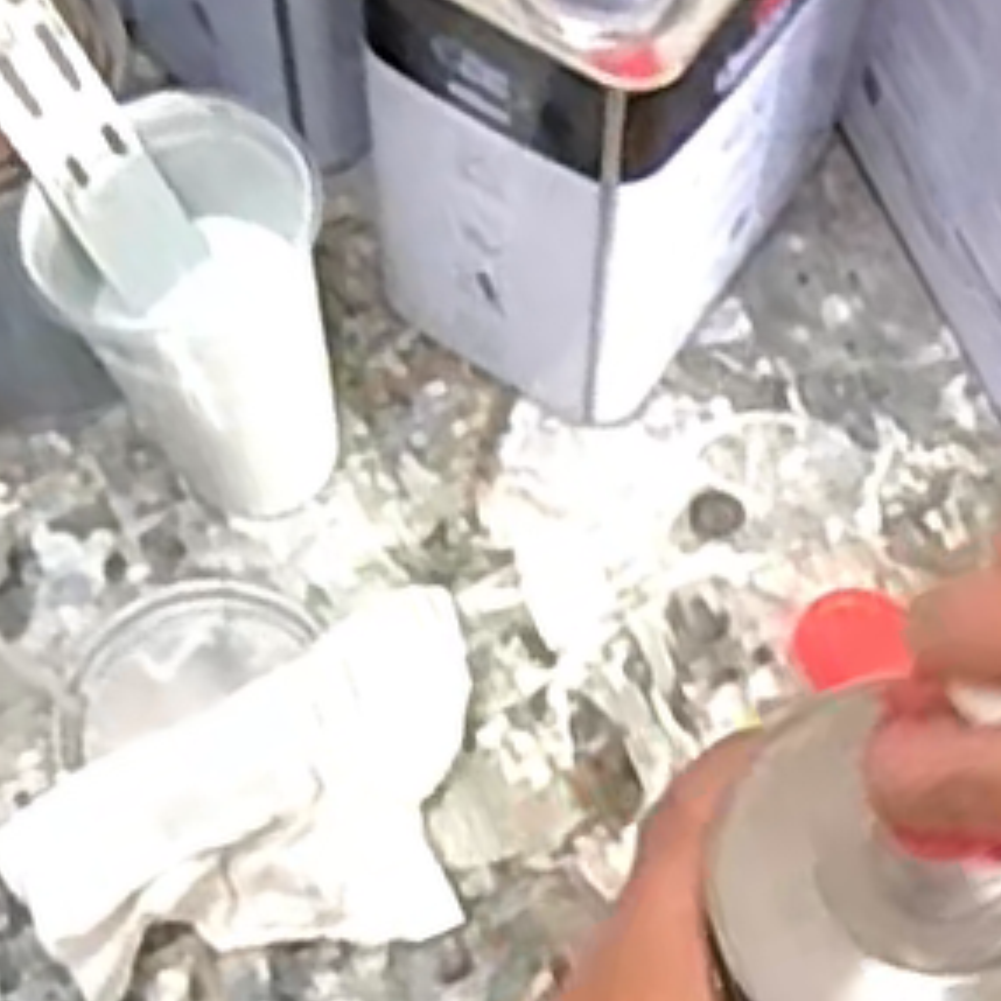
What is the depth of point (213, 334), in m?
0.586
